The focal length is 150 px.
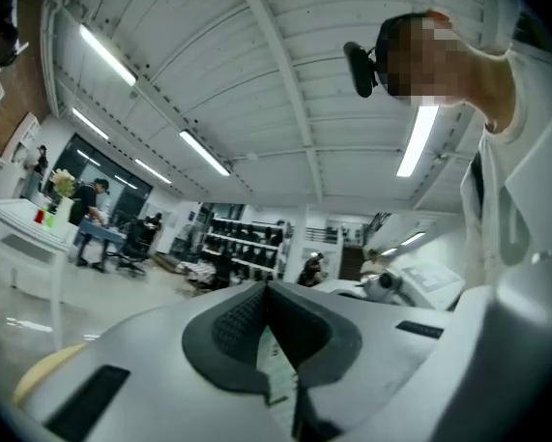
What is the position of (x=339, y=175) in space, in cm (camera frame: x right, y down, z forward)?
(125.0, -87.0, 266.0)

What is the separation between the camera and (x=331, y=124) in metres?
1.684

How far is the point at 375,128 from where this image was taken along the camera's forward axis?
1526 mm

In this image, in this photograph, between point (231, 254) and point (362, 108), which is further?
point (231, 254)

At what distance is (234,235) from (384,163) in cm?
329.8

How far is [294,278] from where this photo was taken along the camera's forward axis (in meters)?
3.128

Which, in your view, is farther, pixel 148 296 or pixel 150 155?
pixel 150 155

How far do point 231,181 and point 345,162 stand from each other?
272.2cm

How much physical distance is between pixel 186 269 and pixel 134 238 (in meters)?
1.645

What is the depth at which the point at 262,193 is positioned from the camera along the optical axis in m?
4.195

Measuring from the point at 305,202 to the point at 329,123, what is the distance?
7.151ft

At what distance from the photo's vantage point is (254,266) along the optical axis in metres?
2.856

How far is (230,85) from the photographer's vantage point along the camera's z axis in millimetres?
1369

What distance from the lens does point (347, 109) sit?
4.658 feet

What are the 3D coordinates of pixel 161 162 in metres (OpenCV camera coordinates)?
(-3.336, -1.676, 3.379)

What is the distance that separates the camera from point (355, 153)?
204.8cm

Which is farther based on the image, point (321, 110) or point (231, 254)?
point (231, 254)
